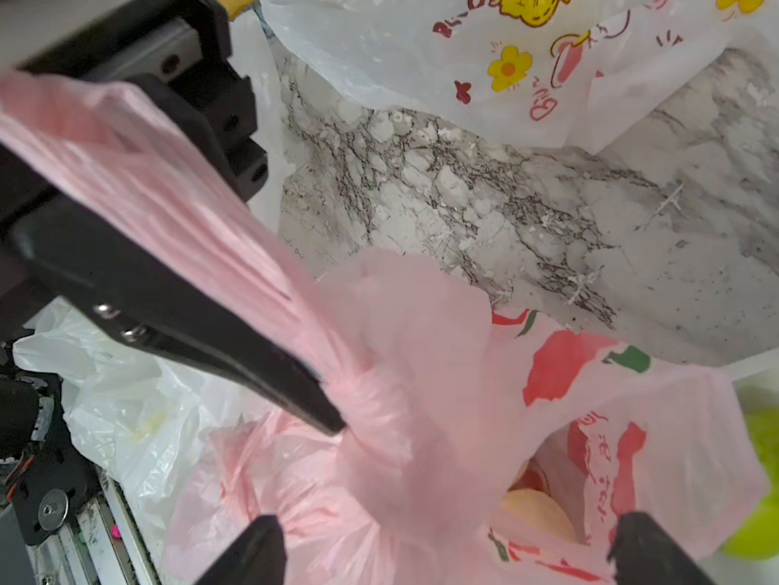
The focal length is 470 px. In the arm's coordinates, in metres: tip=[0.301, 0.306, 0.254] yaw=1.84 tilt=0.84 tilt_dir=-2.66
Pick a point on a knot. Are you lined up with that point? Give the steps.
Knot: pixel (379, 411)
Where the gripper would land if lowered straight down: (521, 486)
Gap right in the picture ~ -0.013 m
Gap up in the picture ~ 0.025 m
Picture right, in the arm's axes = (cos(yaw), sin(yaw)) = (cos(1.84), sin(1.84)) = (-0.266, 0.964)
Picture up, in the arm's axes = (-sin(yaw), cos(yaw)) = (-0.964, -0.266)
Move = gap right * picture right + gap up * picture up = -0.013 * (-0.266, 0.964) + 0.025 * (-0.964, -0.266) = (-0.021, -0.019) m
Goal = tip + move = (0.301, 0.306) + (-0.021, -0.019) = (0.280, 0.287) m
Distance to move = sqrt((-0.021)**2 + (-0.019)**2) = 0.028 m
Lined up (within 0.02 m)? 0.028 >= 0.02, so no
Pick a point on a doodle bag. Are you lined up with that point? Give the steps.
Doodle bag: pixel (634, 1)
Where the gripper would land if lowered straight down: (521, 486)
Gap right in the picture ~ 0.097 m
Gap up in the picture ~ 0.282 m
Picture right, in the arm's axes = (cos(yaw), sin(yaw)) = (cos(1.84), sin(1.84)) = (-0.266, 0.964)
Picture up, in the arm's axes = (-sin(yaw), cos(yaw)) = (-0.964, -0.266)
Move = gap right * picture right + gap up * picture up = 0.097 * (-0.266, 0.964) + 0.282 * (-0.964, -0.266) = (-0.298, 0.018) m
Goal = tip + move = (0.301, 0.306) + (-0.298, 0.018) = (0.003, 0.324) m
Distance to move = sqrt((-0.298)**2 + 0.018**2) = 0.299 m
Lined up (within 0.02 m)? 0.299 >= 0.02, so no
